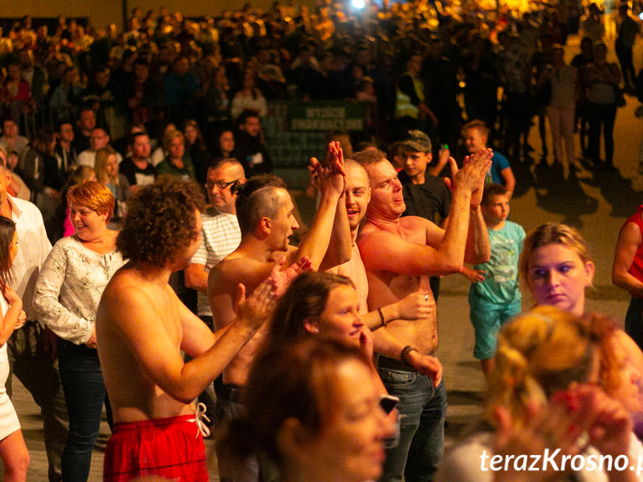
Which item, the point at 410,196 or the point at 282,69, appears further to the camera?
the point at 282,69

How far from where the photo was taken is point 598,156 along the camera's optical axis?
1564cm

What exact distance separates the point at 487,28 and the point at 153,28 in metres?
7.56

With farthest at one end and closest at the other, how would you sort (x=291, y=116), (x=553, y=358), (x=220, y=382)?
1. (x=291, y=116)
2. (x=220, y=382)
3. (x=553, y=358)

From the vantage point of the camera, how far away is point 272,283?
3232 mm

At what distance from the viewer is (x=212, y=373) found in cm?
319

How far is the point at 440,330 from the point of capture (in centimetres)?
924

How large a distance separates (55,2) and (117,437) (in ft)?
82.2

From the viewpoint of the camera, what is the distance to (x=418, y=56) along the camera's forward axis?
46.0 ft

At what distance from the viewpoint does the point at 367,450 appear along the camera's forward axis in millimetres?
2070

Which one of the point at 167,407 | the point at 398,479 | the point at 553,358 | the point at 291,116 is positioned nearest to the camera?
the point at 553,358

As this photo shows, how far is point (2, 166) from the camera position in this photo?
5.56m

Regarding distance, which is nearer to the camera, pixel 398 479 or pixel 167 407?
pixel 167 407

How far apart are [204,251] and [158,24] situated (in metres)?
16.4

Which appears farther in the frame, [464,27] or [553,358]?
[464,27]

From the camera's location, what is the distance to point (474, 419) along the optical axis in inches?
93.7

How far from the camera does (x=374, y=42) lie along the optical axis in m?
16.7

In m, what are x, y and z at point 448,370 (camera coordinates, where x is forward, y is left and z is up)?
(7.90, -1.08, -1.10)

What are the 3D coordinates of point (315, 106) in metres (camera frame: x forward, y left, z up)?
(15.05, 0.10, 2.17)

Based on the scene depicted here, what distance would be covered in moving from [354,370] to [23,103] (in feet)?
48.8

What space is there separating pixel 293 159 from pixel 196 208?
12.1 metres

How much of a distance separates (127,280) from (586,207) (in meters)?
11.9

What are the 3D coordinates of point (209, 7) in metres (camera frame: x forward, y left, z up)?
(27.66, 3.35, 6.95)
